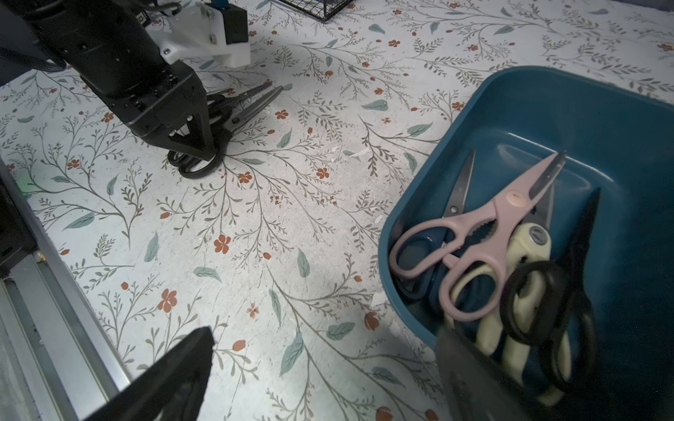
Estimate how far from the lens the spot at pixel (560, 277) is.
approximately 17cm
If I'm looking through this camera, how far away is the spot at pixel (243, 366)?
approximately 19cm
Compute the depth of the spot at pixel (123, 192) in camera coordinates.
approximately 28cm
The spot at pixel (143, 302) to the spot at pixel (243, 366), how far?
approximately 11cm
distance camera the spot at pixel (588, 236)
approximately 20cm
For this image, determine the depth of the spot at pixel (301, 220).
approximately 24cm
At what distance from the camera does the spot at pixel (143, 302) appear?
approximately 22cm
